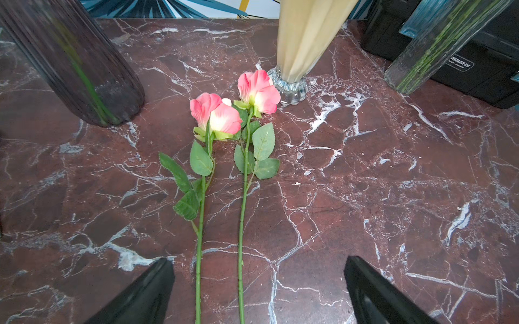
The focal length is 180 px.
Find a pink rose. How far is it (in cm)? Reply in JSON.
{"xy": [258, 92], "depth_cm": 30.7}
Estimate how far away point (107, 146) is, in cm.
27.9
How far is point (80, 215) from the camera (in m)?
0.238
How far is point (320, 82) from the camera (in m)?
0.402
